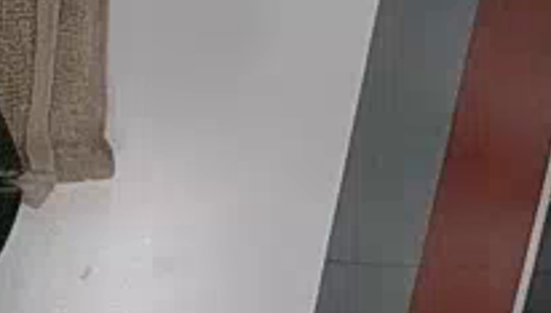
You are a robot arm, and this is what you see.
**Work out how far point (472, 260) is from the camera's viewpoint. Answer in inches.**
Its depth is about 88.8 in.

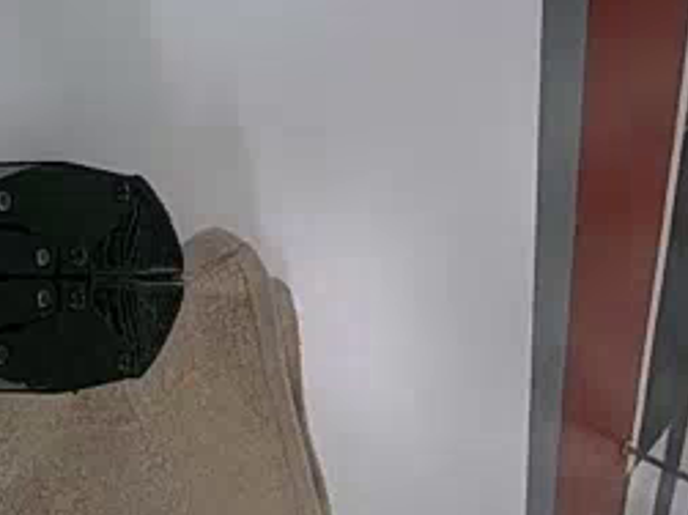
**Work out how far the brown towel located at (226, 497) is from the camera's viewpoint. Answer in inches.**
Its depth is about 12.2 in.

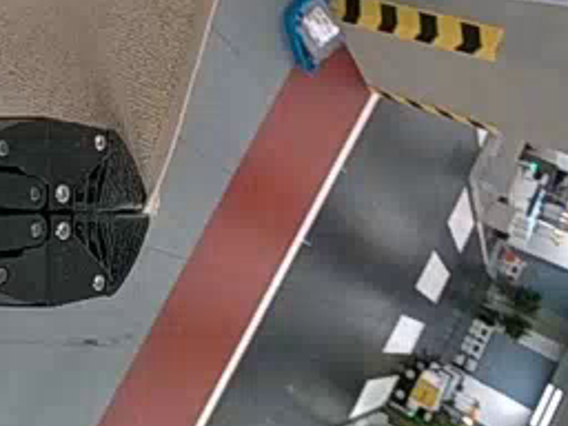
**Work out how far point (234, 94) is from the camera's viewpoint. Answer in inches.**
Its depth is about 76.8 in.

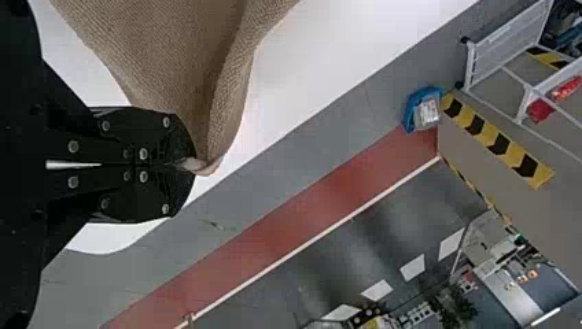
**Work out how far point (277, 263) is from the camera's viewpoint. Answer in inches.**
Its depth is about 114.9 in.

